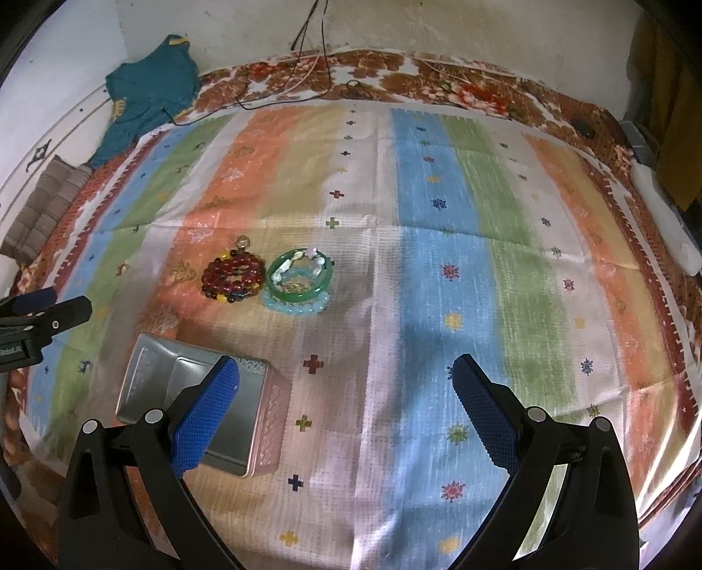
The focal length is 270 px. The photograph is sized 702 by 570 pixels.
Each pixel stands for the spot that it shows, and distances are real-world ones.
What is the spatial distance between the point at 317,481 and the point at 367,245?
251 millimetres

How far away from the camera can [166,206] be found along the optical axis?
370 millimetres

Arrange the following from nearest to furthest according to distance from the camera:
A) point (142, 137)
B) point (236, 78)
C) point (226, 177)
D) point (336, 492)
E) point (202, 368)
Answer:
1. point (336, 492)
2. point (202, 368)
3. point (226, 177)
4. point (142, 137)
5. point (236, 78)

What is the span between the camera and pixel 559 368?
0.230 metres

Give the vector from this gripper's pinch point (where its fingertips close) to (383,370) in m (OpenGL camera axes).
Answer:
(0.030, -0.040, -0.110)

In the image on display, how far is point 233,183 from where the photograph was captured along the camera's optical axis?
0.388 metres

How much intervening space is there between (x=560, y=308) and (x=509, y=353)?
0.111 m

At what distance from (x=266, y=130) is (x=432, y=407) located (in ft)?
1.823

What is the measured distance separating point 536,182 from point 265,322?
514 millimetres

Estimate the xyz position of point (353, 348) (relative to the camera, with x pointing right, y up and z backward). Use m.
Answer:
(0.003, -0.059, -0.251)

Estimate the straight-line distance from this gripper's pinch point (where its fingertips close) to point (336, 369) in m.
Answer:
0.121

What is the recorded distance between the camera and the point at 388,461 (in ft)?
0.634

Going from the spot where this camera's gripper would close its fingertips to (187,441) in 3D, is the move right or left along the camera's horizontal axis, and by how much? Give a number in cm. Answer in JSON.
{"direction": "left", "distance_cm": 5.2}

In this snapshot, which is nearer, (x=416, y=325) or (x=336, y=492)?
(x=336, y=492)

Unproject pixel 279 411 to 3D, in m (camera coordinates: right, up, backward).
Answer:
(-0.058, -0.103, -0.200)

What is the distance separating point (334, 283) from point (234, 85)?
0.795 metres

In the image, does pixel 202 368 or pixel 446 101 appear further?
pixel 446 101

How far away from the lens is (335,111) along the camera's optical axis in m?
0.505

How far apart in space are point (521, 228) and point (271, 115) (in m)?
0.550

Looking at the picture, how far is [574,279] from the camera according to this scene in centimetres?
28.7

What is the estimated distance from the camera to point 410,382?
233 millimetres

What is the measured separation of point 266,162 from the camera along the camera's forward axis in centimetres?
41.1

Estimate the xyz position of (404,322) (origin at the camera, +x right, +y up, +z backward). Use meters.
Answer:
(0.055, -0.035, -0.265)

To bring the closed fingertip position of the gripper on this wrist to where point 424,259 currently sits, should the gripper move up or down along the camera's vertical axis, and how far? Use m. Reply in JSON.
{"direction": "up", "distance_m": 0.068}

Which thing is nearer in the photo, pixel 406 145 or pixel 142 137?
pixel 406 145

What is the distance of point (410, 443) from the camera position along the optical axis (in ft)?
0.663

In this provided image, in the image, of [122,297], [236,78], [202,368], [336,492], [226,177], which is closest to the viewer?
[336,492]
